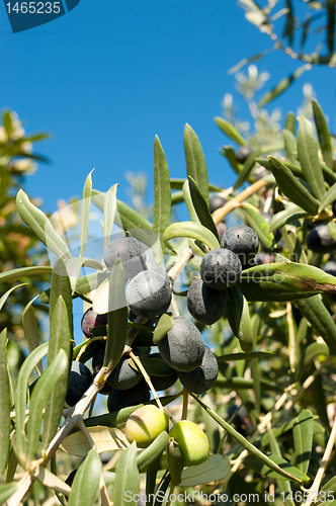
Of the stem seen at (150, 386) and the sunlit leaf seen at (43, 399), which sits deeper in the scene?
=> the stem
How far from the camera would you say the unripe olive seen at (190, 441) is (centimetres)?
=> about 24.5 cm
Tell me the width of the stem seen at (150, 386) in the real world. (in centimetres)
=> about 0.2 cm
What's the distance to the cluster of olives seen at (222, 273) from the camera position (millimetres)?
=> about 257 mm
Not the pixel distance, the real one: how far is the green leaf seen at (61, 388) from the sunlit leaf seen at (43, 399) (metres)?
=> about 0.024 m
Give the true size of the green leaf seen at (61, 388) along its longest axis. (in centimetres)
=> about 6.5 cm
